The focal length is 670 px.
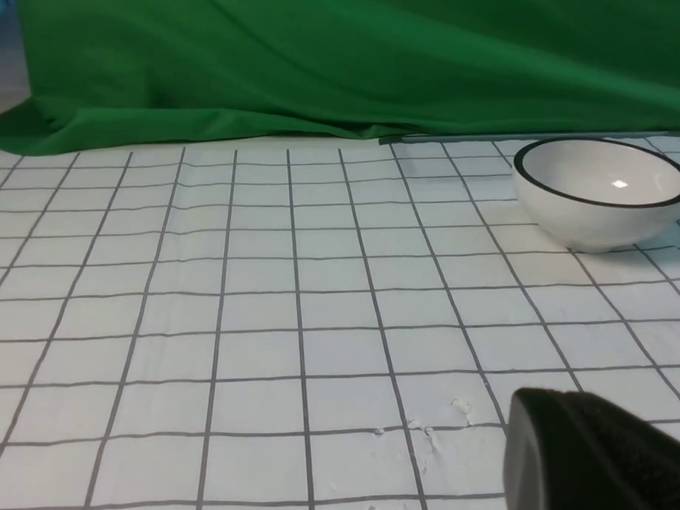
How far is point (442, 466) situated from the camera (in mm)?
304

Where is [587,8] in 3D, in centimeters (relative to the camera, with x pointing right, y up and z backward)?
(22.4, 22.3, -62.0)

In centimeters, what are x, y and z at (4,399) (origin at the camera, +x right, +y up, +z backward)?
(-17.2, -7.4, -33.5)

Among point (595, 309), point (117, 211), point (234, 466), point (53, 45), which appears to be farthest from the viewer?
point (53, 45)

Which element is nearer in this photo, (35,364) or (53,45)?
(35,364)

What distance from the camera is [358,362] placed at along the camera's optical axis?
0.365 m

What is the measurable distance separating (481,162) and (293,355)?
0.306 meters

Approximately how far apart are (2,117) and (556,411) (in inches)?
27.00

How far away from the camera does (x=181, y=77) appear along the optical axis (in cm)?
62.0

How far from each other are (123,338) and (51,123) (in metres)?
0.344

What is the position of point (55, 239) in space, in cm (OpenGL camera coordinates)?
(-20.6, 1.1, -47.5)

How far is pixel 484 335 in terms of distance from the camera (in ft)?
1.276

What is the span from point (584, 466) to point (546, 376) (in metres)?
0.283

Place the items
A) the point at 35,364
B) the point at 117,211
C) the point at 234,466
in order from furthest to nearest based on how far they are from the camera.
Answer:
the point at 117,211 → the point at 35,364 → the point at 234,466

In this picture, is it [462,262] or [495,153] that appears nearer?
[462,262]

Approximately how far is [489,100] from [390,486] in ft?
1.457

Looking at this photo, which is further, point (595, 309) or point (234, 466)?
point (595, 309)

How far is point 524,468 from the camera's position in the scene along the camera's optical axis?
9.4cm

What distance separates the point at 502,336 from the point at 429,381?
6.1 centimetres

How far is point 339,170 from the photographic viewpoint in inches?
22.88

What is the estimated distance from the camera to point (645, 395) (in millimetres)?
350

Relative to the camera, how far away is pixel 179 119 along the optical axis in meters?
0.626

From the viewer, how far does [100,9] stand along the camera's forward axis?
583mm
